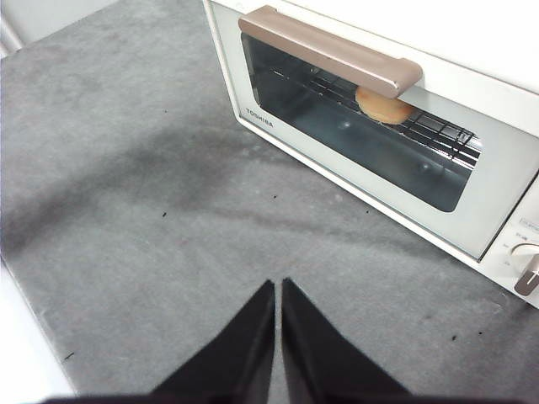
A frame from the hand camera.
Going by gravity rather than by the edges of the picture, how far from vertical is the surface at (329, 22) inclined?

14 deg

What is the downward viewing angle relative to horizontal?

54 deg

